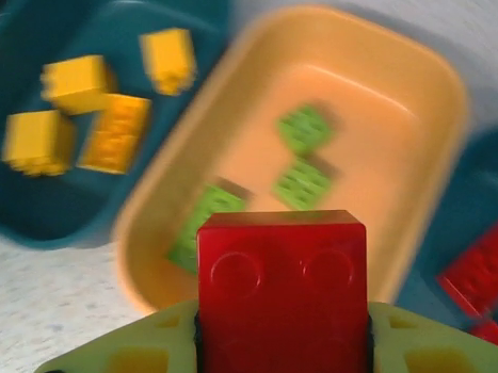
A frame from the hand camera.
> To reach the adjoining orange-tan tray at x=391, y=99 from the image centre, should the gripper move away from or towards the image's right edge?
(a) away from
(b) towards
(b)
> Say someone nudges the adjoining orange-tan tray at x=391, y=99 straight toward the middle of the picture. Would it slide right or left?
(a) right
(b) left
(b)
